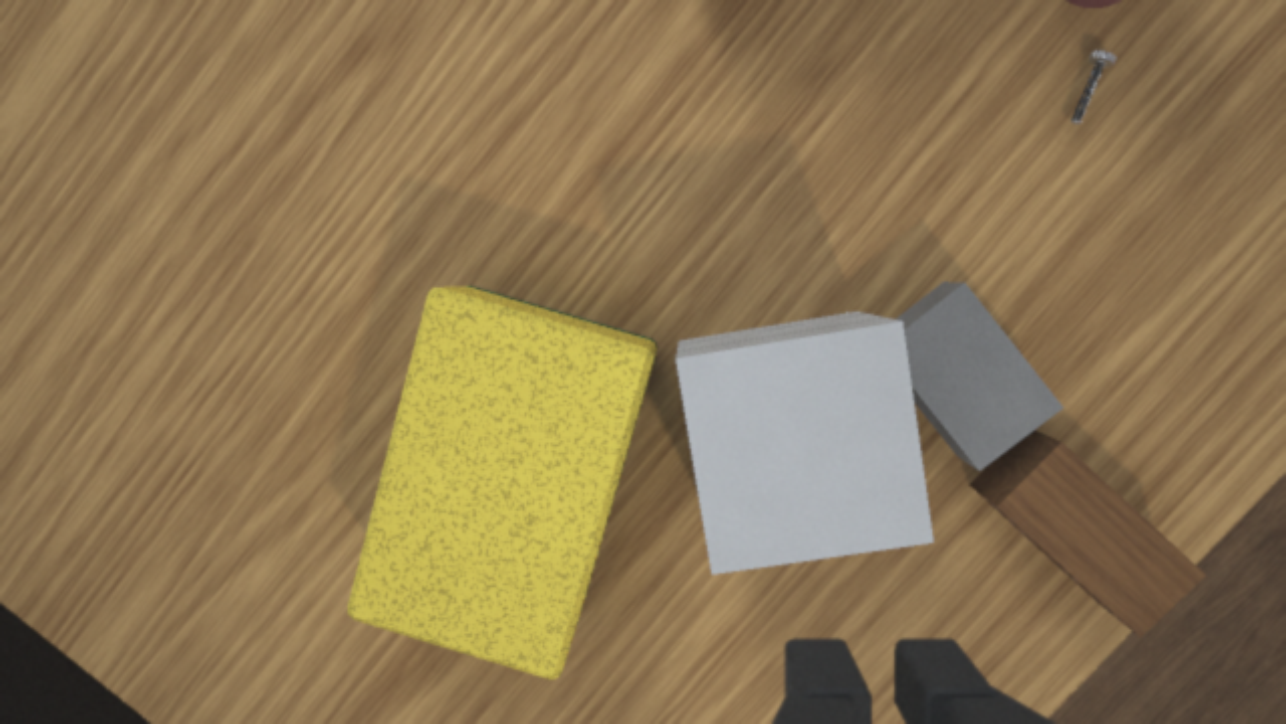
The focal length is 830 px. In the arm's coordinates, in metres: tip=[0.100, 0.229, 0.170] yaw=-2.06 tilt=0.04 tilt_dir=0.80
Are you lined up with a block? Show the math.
Block: at (804, 441)
Going straight down, the gripper lands at: (785, 486)
Gap right in the picture ≈ 0.004 m
Gap up in the picture ≈ 0.011 m
Picture right, in the arm's axes = (cos(yaw), sin(yaw)) = (cos(-2.06), sin(-2.06)) = (-0.470, -0.883)
Picture up, in the arm's axes = (-sin(yaw), cos(yaw)) = (0.883, -0.470)
Move = gap right * picture right + gap up * picture up = 0.004 * (-0.470, -0.883) + 0.011 * (0.883, -0.470) = (0.008, -0.009) m
Target = tip + move = (0.100, 0.229) + (0.008, -0.009) = (0.108, 0.220) m
Length of the move = sqrt(0.008^2 + (-0.009)^2) = 0.012 m
Lined up (within 0.02 m)? 0.012 < 0.02, so yes
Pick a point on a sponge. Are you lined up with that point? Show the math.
Sponge: at (499, 477)
Going straight down, the gripper lands at: (785, 486)
Gap right in the picture ≈ -0.077 m
Gap up in the picture ≈ -0.002 m
Picture right, in the arm's axes = (cos(yaw), sin(yaw)) = (cos(-2.06), sin(-2.06)) = (-0.470, -0.883)
Picture up, in the arm's axes = (-sin(yaw), cos(yaw)) = (0.883, -0.470)
Move = gap right * picture right + gap up * picture up = -0.077 * (-0.470, -0.883) + (-0.002) * (0.883, -0.470) = (0.034, 0.069) m
Target = tip + move = (0.100, 0.229) + (0.034, 0.069) = (0.134, 0.298) m
Length of the move = sqrt(0.034^2 + 0.069^2) = 0.077 m
Lined up (within 0.02 m)? 0.077 >= 0.02, so no
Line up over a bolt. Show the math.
Bolt: at (1098, 63)
Going straight down, the gripper lands at: (785, 486)
Gap right in the picture ≈ 0.096 m
Gap up in the picture ≈ 0.113 m
Picture right, in the arm's axes = (cos(yaw), sin(yaw)) = (cos(-2.06), sin(-2.06)) = (-0.470, -0.883)
Picture up, in the arm's axes = (-sin(yaw), cos(yaw)) = (0.883, -0.470)
Move = gap right * picture right + gap up * picture up = 0.096 * (-0.470, -0.883) + 0.113 * (0.883, -0.470) = (0.055, -0.138) m
Target = tip + move = (0.100, 0.229) + (0.055, -0.138) = (0.155, 0.091) m
Length of the move = sqrt(0.055^2 + (-0.138)^2) = 0.149 m
Lined up to begin with (within 0.02 m)? 0.149 >= 0.02, so no
